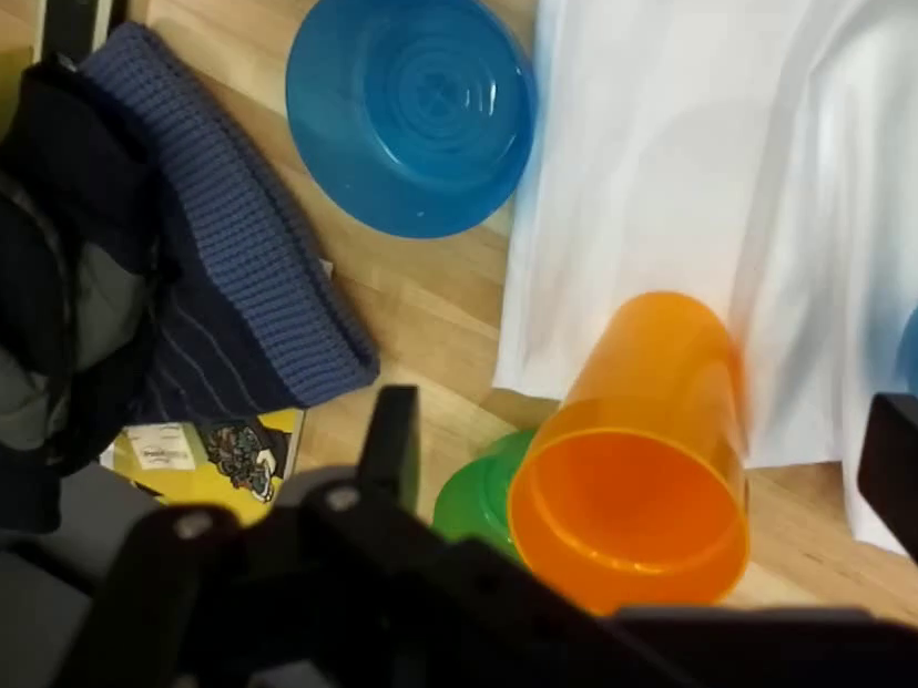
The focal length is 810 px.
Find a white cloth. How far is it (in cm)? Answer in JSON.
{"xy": [829, 142], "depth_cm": 35.1}
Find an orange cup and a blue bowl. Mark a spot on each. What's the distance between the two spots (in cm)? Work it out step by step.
Orange cup: at (626, 516), depth ~ 34.0 cm
Blue bowl: at (410, 90), depth ~ 40.0 cm
Offset across the image ~ 21.9 cm
Depth offset = 40.0 - 34.0 = 6.0 cm
Total distance = sqrt(offset across the image**2 + depth offset**2) = sqrt(21.9**2 + 6.0**2) = 22.7 cm
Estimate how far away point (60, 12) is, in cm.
43.3
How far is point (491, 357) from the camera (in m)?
0.454
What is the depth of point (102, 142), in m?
0.398
